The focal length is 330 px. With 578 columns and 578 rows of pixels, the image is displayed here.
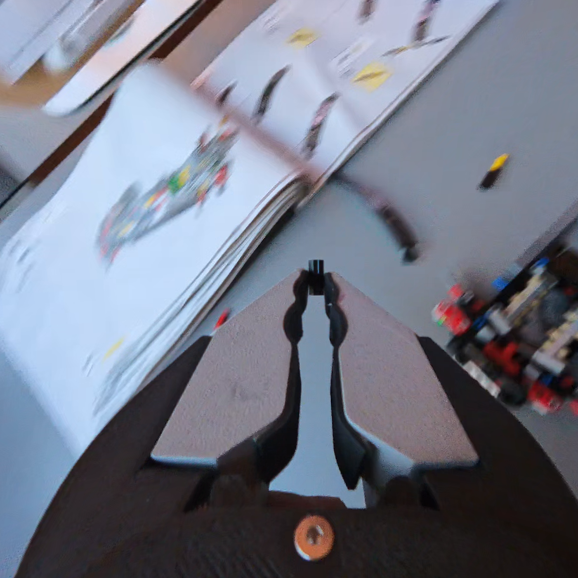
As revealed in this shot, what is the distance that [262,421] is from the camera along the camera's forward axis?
7.1cm

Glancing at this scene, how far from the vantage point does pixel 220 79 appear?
0.35m

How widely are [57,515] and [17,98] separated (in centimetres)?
36.8

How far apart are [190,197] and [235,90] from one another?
0.458 feet

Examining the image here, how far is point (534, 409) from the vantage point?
19.6 centimetres

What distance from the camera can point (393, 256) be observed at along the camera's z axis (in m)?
0.26

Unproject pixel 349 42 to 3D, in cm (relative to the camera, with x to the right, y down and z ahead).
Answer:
(6.1, -23.9, 33.3)

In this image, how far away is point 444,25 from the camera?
0.31 metres

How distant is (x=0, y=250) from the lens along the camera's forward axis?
13.87 inches

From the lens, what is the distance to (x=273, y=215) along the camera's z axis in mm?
265

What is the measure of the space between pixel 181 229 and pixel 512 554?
278mm

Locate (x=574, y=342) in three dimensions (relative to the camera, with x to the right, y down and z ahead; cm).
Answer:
(17.5, 3.3, 18.7)

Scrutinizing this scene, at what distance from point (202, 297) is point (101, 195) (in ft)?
0.49

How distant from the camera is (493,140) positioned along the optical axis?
0.872ft

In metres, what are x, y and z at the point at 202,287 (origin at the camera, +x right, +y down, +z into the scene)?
(-0.066, 0.000, 0.268)

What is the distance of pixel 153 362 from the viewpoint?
26.4cm
